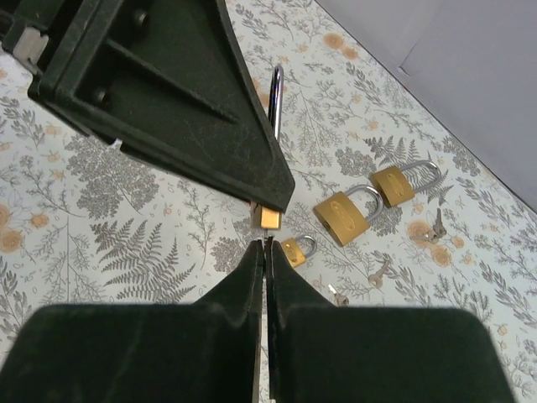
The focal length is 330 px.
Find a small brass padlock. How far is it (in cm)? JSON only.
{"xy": [294, 252], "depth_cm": 43.1}
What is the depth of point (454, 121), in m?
0.568
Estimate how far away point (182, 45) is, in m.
0.115
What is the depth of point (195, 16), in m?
0.116
